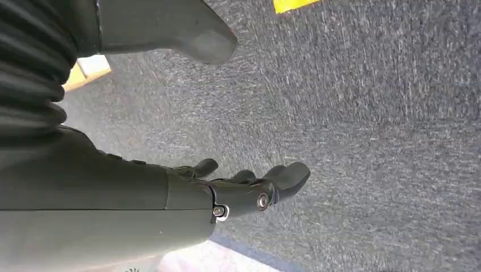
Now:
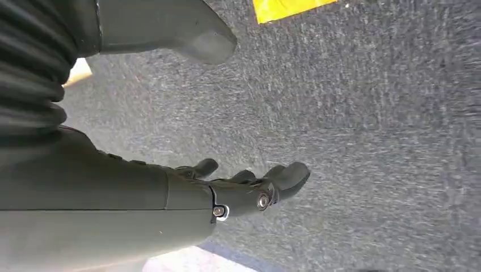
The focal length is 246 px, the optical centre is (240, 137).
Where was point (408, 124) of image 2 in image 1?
[439, 117]
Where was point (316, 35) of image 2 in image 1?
[337, 23]
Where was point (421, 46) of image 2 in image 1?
[456, 31]
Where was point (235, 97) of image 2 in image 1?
[251, 91]
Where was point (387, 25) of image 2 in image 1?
[417, 9]
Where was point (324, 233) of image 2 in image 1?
[344, 231]
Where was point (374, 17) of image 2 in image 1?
[403, 1]
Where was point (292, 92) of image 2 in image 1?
[311, 85]
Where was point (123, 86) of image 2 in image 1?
[141, 82]
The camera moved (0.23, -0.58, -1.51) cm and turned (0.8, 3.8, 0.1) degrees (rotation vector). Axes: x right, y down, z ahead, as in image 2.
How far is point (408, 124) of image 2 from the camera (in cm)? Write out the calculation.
Match in image 1: (439, 117)
Lens distortion: small
With the camera's turn undone = (439, 117) rotated by (-0.8, -3.8, -0.1) degrees = (413, 121)
Disparity in x = 413 − 408 = 5 px, too small to triangulate
Depth ≈ 53.9 cm
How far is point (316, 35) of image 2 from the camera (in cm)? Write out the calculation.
Match in image 1: (337, 23)
Lens distortion: small
With the camera's turn undone = (337, 23) rotated by (-0.8, -3.8, -0.1) degrees = (318, 30)
Disparity in y = 30 − 35 = -5 px, too small to triangulate
Depth ≈ 55.6 cm
